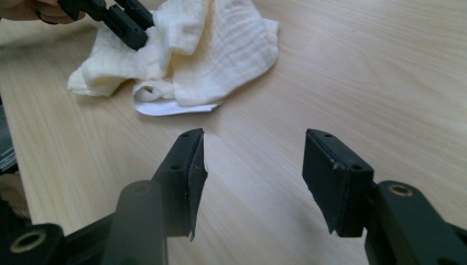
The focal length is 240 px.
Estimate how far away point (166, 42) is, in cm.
20.9
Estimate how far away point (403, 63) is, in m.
0.172
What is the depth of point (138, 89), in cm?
20.0
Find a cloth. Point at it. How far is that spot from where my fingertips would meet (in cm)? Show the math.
Where the fingertips would meet: at (251, 146), depth ≈ 11.2 cm
Cloth: at (209, 50), depth ≈ 20.7 cm
Forward = object depth - fingertip depth = 20.7 - 11.2 = 9.5 cm
Right of the fingertips ≈ -2.9 cm
Down from the fingertips ≈ -7.7 cm
Straight-line distance = √(forward² + right² + down²) = √(9.5² + (-2.9)² + (-7.7)²) = 12.6 cm
